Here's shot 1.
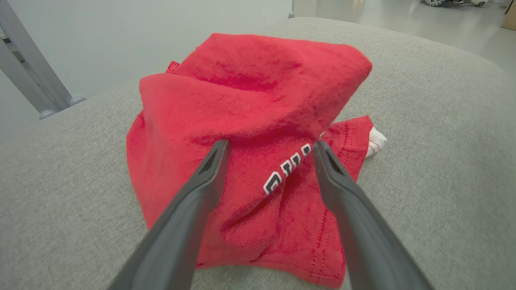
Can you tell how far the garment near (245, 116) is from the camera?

4.1 inches.

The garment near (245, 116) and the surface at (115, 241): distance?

4.5 inches.

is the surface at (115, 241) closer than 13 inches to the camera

Yes.

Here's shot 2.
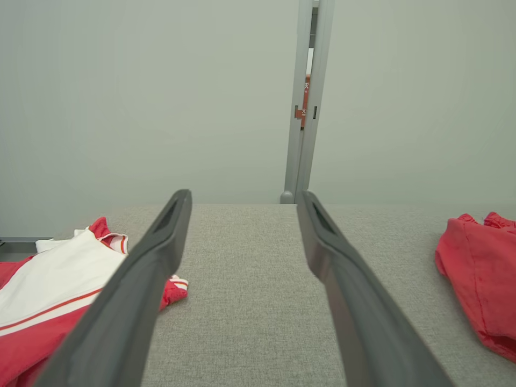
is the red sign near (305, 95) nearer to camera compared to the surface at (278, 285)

No.

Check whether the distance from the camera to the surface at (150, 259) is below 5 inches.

Yes.

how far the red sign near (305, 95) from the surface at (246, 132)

7.4 inches.

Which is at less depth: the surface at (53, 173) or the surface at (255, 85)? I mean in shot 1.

The surface at (255, 85).

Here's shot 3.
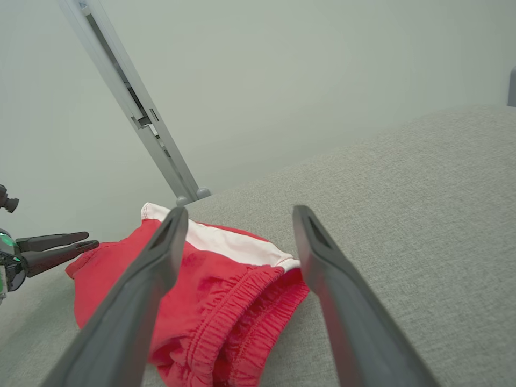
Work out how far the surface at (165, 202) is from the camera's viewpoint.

30.9 inches.

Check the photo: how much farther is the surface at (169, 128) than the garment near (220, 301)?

20.8 inches.

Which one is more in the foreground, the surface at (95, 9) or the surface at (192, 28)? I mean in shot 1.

The surface at (95, 9).

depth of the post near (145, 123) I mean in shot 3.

26.6 inches.

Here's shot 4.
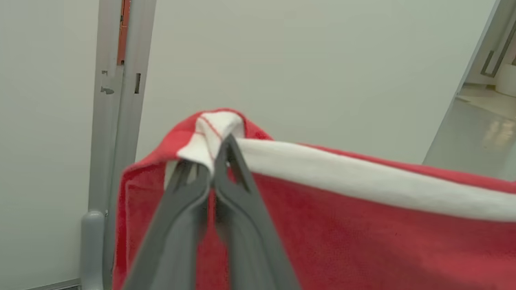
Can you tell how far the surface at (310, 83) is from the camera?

28.5 inches.

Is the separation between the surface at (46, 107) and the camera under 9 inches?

No.

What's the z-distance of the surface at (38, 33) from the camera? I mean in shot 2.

22.3 inches.

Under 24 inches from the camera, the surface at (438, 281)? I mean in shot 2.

Yes.

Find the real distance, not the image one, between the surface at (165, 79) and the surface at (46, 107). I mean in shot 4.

7.5 inches.

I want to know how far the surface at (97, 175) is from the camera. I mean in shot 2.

29.0 inches.

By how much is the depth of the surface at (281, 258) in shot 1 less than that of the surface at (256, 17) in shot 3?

18.7 inches.

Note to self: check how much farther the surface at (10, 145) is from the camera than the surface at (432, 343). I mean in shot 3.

18.8 inches.

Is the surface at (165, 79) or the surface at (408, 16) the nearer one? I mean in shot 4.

The surface at (165, 79).

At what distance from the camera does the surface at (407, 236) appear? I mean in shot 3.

9.2 inches.

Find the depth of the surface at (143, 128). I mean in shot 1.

6.2 inches.

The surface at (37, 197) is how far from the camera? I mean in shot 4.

19.7 inches.

